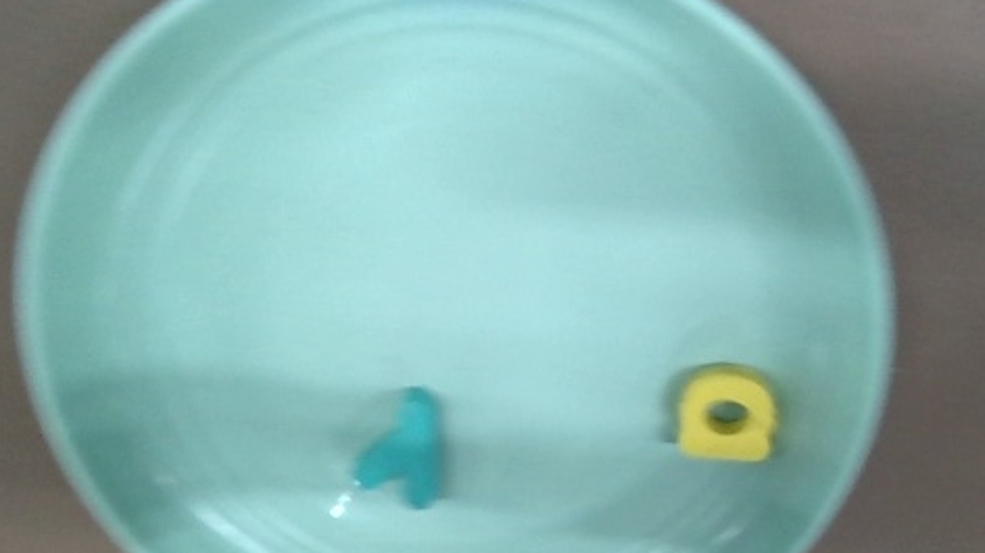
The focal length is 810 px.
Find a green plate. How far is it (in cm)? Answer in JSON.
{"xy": [451, 101], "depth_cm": 18.0}
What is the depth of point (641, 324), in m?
0.205
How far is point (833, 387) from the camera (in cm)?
19.9
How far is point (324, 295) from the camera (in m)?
0.199
